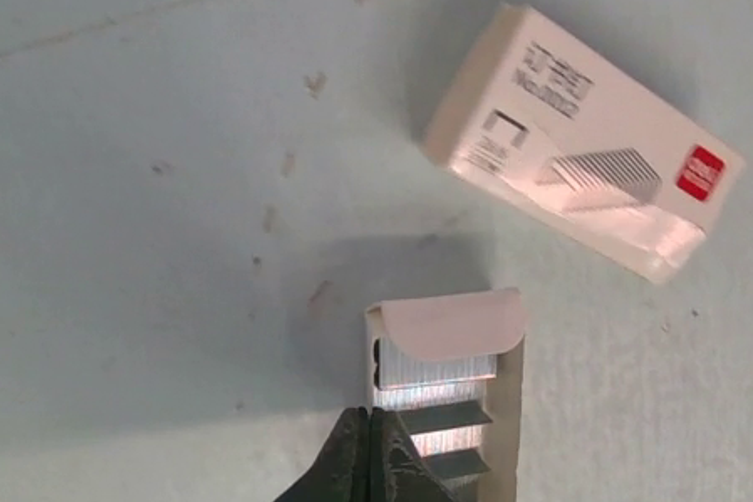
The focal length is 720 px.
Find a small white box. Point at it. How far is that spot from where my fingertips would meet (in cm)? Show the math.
Where the fingertips would meet: pixel (370, 423), depth ≈ 14.9 cm
Small white box: pixel (554, 131), depth ≈ 12.6 cm
Forward = object depth − fingertip depth = 12.6 − 14.9 = -2.3 cm
Right of the fingertips ≈ 3.2 cm
Down from the fingertips ≈ -5.4 cm
Distance = √(forward² + right² + down²) = √((-2.3)² + 3.2² + (-5.4)²) = 6.7 cm
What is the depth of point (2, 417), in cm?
14.4
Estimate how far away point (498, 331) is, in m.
0.140
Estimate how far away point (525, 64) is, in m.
0.120
